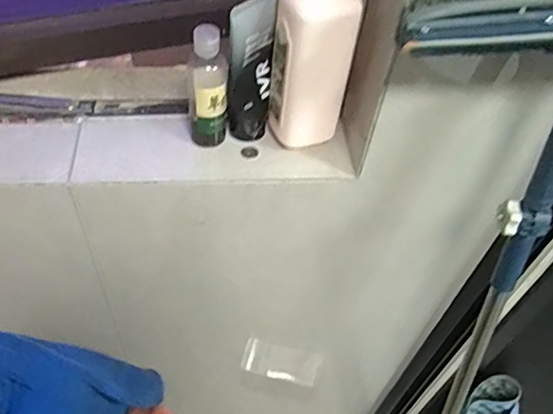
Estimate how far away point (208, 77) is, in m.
0.492
